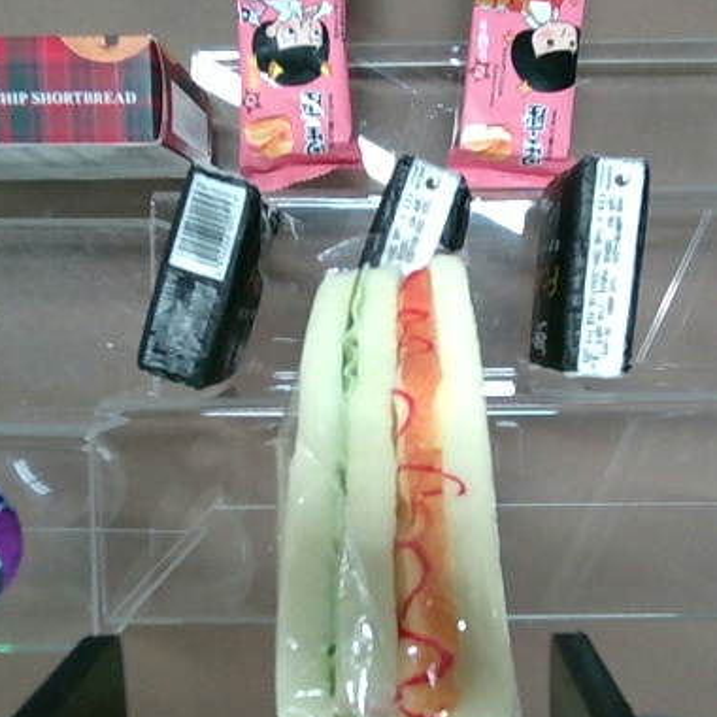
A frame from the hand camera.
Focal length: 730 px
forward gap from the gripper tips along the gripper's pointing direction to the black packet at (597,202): 4 in
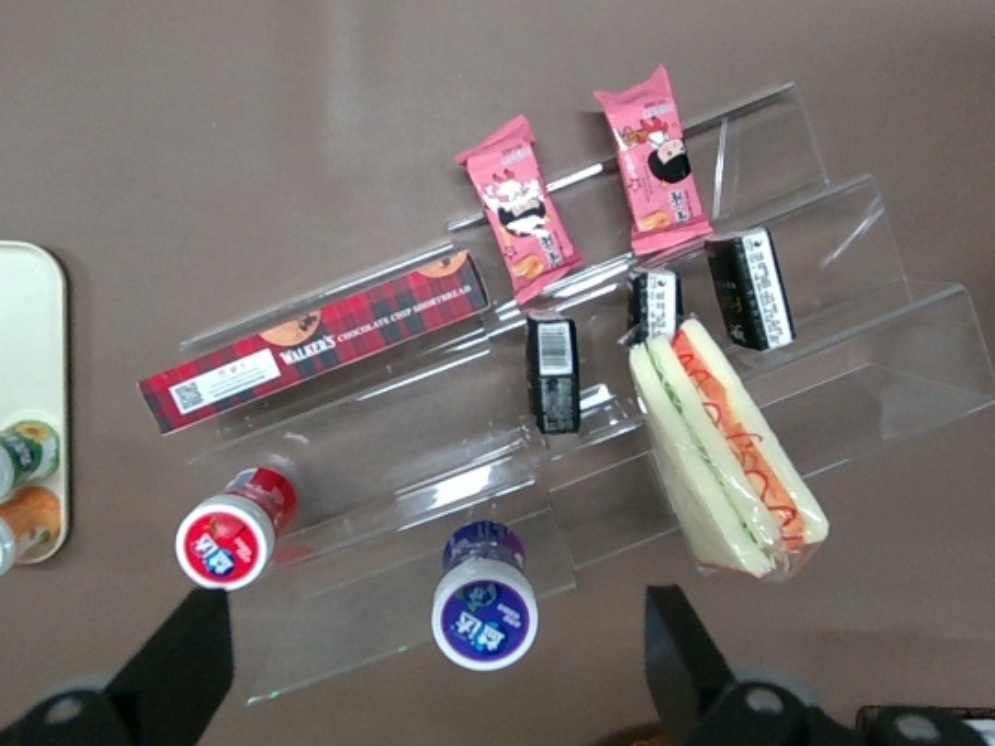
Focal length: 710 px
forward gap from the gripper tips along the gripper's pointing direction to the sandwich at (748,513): 7 in
